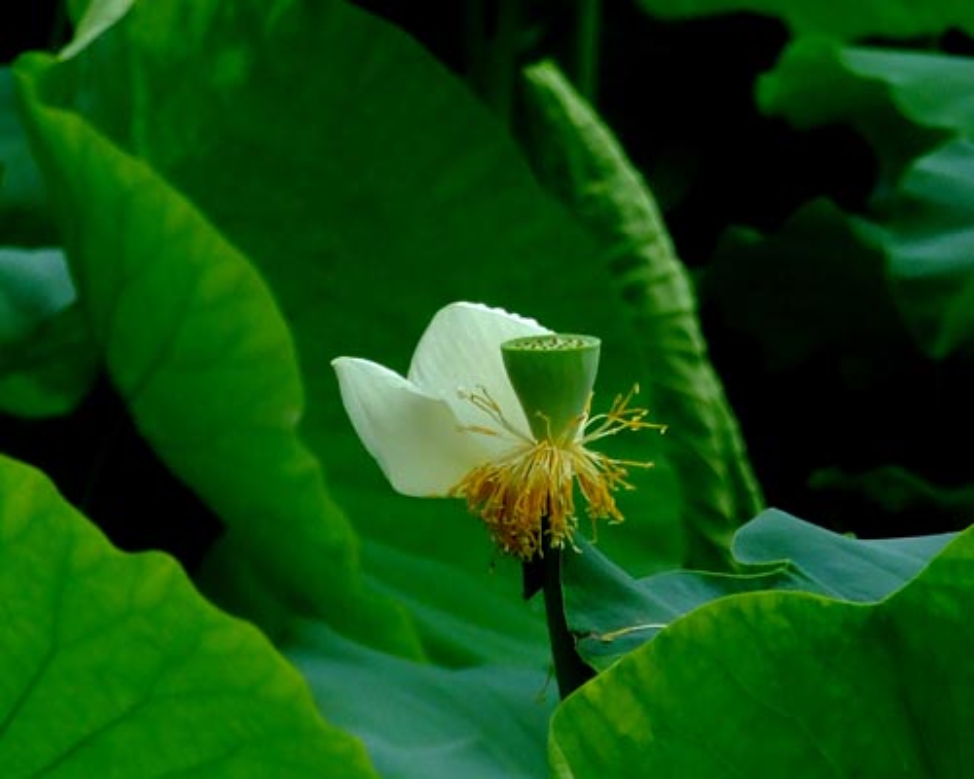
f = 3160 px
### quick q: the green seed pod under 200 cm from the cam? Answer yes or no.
Yes.

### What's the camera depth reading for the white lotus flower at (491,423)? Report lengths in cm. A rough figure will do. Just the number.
104

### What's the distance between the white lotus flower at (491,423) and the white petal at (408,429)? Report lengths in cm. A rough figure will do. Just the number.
3

